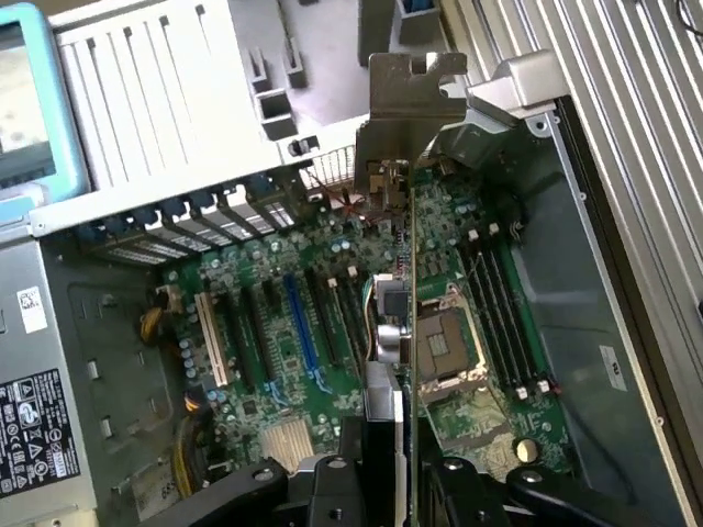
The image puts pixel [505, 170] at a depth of 36.3 cm.
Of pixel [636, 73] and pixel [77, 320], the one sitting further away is pixel [636, 73].
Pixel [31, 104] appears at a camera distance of 44.3 cm.
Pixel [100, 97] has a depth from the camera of 45.1 cm.
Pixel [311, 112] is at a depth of 43.8 cm.
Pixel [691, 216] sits 43.2 cm from the camera.
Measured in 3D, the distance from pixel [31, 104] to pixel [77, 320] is 30.1 cm.
